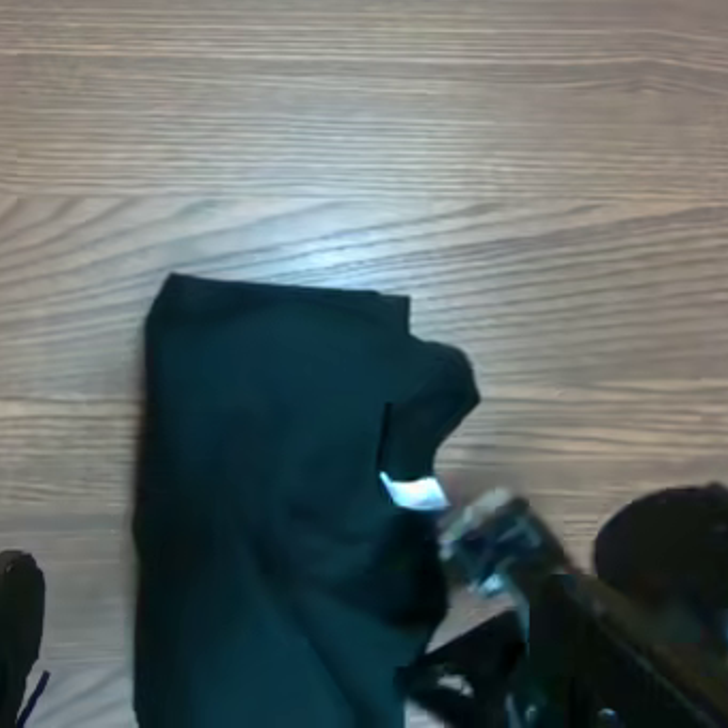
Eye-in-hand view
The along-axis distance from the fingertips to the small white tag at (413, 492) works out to 0.262 m.
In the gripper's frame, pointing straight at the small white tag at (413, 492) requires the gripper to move down.
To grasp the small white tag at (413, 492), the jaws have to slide right.
